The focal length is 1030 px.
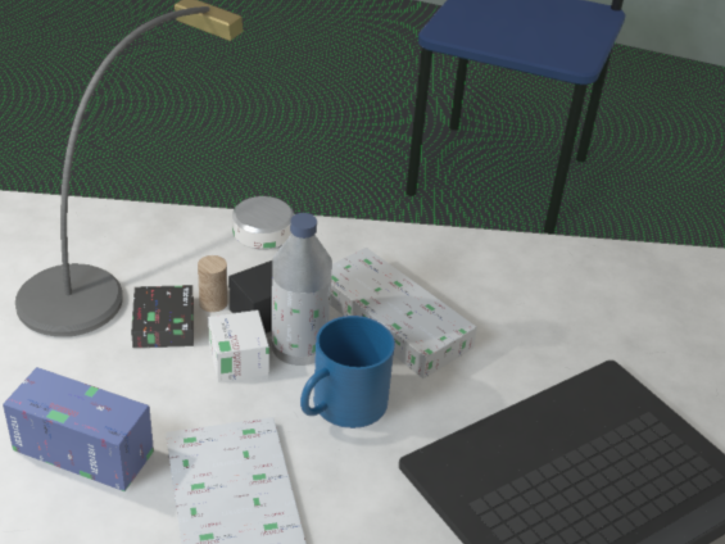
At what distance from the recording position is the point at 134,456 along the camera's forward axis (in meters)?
1.07

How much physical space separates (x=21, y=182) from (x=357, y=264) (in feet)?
5.44

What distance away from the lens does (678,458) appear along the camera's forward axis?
1141 millimetres

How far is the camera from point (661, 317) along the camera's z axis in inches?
53.03

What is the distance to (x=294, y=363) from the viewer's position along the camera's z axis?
123.2 cm

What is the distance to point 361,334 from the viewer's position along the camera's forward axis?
1.18 meters

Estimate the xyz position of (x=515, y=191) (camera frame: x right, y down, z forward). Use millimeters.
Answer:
(415, -218, 2818)

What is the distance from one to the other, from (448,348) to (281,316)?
0.20m

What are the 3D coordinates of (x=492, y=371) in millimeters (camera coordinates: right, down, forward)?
(156, 120, 1248)

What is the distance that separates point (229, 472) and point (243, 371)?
0.15m

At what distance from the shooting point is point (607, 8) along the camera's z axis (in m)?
2.68

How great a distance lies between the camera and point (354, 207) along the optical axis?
2715 millimetres

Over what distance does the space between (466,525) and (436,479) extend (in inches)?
2.53

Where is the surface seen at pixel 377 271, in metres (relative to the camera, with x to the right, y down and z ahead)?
(0.020, -0.001, 1.326)

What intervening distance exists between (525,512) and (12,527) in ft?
1.72

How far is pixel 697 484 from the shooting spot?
1115 mm

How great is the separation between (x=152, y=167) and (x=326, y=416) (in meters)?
1.78

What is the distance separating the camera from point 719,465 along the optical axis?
1.14m
